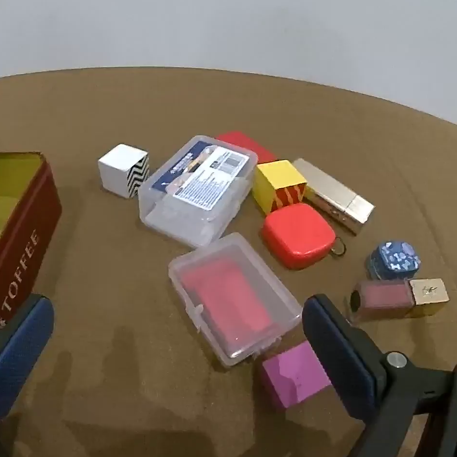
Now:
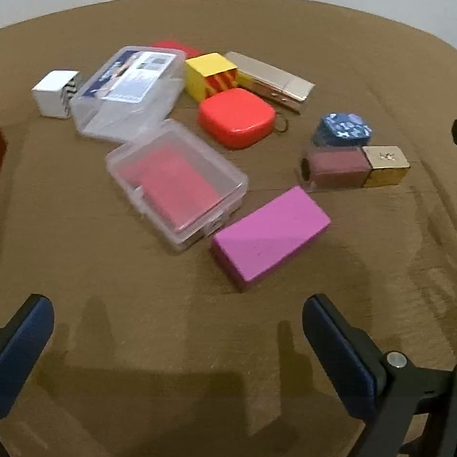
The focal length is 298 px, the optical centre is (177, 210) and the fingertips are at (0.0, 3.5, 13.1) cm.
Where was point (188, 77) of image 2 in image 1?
[257, 182]
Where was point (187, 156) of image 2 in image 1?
[249, 276]
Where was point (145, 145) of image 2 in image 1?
[209, 255]
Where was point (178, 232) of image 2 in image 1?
[231, 357]
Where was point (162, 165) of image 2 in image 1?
[222, 281]
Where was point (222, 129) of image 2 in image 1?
[283, 248]
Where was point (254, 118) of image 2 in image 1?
[315, 241]
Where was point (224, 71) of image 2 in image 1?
[294, 184]
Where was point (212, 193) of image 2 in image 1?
[268, 321]
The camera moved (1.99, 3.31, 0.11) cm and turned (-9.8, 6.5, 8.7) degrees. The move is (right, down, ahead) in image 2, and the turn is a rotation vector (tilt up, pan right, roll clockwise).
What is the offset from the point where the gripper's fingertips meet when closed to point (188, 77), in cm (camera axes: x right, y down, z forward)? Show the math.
Match in image 1: (257, 182)
Lens distortion: too large to triangulate
Depth by eye ≈ 21.0 cm
Right of the camera ≈ 0.9 cm
Down from the camera ≈ -10.0 cm
Offset = (right, down, depth) - fingertips = (0.9, -10.0, 21.0) - (0.0, 3.5, 13.1) = (0.9, -13.5, 7.9) cm
Between the fingers? no
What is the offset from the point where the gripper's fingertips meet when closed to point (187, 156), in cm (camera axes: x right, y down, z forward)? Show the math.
Match in image 1: (249, 276)
Lens distortion: small
Without the rotation = (249, 276) rotated by (9.8, -6.5, -8.7) degrees = (218, 215)
Parallax in y = 215 - 156 = 59 px
Pixels from centre = 215 - 210 = 5 px
Depth = (focal length × move down - pixels from centre × move ahead) / parallax = (298 × 3.31 - 5 × 0.11) / 59 = (986.38 - 0.55) / 59 = 985.83 / 59 = 16.7 cm
Right of the camera = (x - centre x) × depth / focal length = (187 - 177) × 16.7 / 298 = 0.6 cm
Down from the camera = (y - centre y) × depth / focal length = (156 - 210) × 16.7 / 298 = -3.0 cm
Offset = (right, down, depth) - fingertips = (0.6, -3.0, 16.7) - (0.0, 3.5, 13.1) = (0.6, -6.5, 3.6) cm
Between the fingers? no
